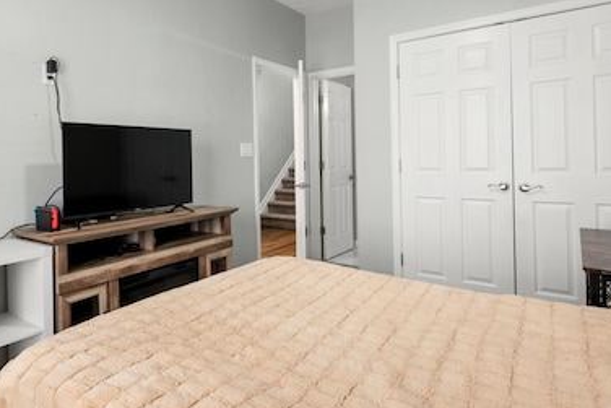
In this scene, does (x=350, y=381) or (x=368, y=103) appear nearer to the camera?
(x=350, y=381)

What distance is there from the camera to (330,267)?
1.91 meters

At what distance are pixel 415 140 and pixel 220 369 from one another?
268cm

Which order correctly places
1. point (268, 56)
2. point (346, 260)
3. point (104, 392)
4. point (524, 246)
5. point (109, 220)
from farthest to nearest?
point (346, 260) → point (268, 56) → point (524, 246) → point (109, 220) → point (104, 392)

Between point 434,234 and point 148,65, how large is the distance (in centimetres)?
249

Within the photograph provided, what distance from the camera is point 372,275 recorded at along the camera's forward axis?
6.01ft

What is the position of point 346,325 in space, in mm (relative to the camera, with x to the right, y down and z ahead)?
(118, 368, 1345)

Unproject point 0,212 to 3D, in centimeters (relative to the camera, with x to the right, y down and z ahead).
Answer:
(-162, 4, 206)

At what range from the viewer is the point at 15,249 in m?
1.85

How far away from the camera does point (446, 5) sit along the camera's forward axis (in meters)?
3.08

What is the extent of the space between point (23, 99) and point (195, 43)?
1.47 metres

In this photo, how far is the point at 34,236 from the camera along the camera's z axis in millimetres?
1964

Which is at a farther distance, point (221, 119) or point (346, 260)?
point (346, 260)

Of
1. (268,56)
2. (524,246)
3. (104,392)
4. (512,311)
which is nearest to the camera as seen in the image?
(104,392)

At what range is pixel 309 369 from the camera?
1.08 m

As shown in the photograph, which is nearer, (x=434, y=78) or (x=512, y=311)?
(x=512, y=311)

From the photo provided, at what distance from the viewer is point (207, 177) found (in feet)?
11.2

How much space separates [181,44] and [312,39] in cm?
191

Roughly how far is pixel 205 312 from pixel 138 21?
2281 mm

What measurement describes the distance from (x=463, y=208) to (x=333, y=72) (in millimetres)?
2113

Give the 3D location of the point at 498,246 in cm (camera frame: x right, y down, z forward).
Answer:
(134, 28, 312)

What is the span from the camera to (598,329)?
4.40 ft

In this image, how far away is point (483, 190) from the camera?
313 cm
